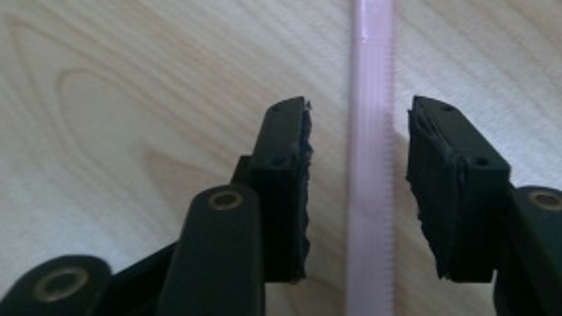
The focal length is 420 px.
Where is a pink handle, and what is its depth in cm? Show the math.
Pixel: (372, 70)
Edges: (351, 107), (391, 107)
Apparent span = 391 - 351 = 40 px
Physical span ≈ 1.2 cm
Depth = focal length · physical span / apparent span = 420 · 1.2 / 40 = 12.6 cm
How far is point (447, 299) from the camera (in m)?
0.12
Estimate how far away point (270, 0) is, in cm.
14.0
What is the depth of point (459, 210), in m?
0.07
